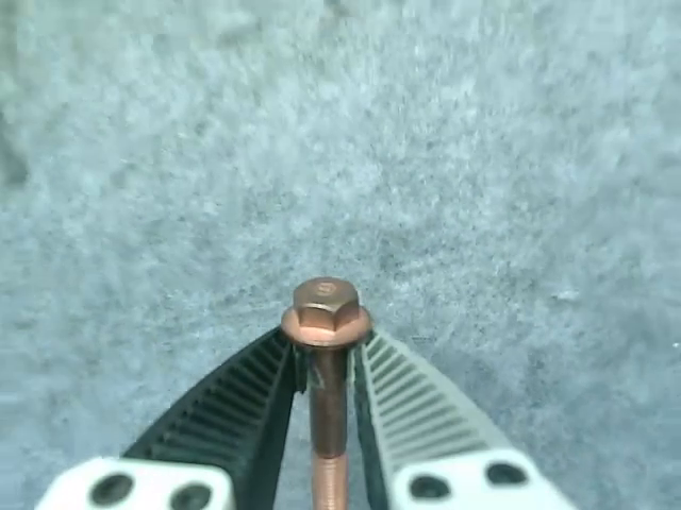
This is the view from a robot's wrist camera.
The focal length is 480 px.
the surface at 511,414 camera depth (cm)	15.9
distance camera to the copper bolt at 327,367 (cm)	11.2
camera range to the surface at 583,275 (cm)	14.9
